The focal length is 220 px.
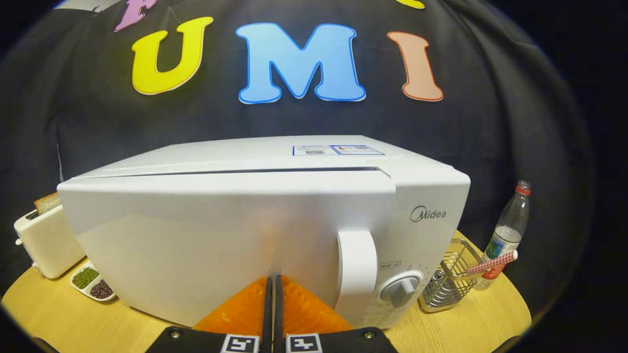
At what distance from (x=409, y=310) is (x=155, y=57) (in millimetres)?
951

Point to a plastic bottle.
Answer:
(505, 233)

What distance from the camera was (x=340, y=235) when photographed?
119 mm

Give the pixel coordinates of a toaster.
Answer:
(46, 239)

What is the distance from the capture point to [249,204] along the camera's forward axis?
0.363 feet

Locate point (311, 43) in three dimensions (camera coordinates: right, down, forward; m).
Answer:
(0.014, -0.429, 0.501)

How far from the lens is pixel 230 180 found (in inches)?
4.48

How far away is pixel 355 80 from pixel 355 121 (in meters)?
0.134

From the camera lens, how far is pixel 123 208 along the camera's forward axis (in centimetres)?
10.7

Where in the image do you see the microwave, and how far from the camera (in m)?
(244, 229), 0.116 m

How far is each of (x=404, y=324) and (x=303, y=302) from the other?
0.741 feet

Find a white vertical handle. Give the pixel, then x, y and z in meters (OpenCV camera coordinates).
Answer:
(358, 269), at (0.026, 0.056, 0.104)

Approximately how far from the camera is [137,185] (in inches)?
4.18

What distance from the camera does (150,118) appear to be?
1.609 feet

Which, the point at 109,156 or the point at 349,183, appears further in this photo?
the point at 109,156

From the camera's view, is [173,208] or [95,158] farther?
[95,158]

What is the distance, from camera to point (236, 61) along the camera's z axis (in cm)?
49.1

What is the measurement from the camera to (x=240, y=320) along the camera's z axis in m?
0.077

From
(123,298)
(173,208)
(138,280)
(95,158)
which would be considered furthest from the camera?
(95,158)

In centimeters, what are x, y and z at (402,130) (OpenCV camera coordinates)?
(25.3, -14.9, 56.9)

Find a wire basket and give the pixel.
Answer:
[448,279]

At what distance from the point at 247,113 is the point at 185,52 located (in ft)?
1.066

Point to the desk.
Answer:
(67, 330)
